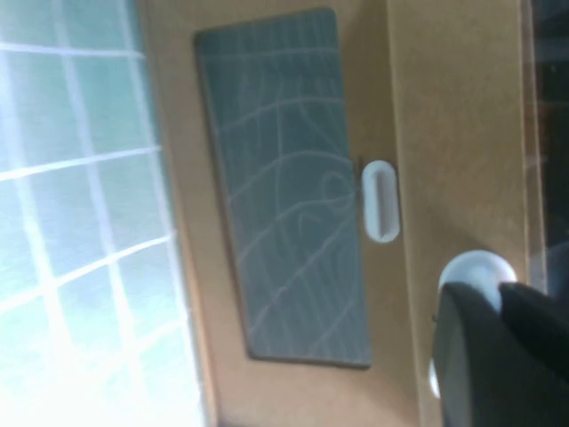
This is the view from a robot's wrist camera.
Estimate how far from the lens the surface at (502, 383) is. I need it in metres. 0.070 m
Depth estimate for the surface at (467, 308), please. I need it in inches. 3.9 in
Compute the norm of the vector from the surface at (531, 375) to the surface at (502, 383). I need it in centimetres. 0.5 cm
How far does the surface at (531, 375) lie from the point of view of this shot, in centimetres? 7.2 cm
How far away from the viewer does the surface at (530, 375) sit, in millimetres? 72 mm
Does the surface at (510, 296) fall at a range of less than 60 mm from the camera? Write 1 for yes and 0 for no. 0
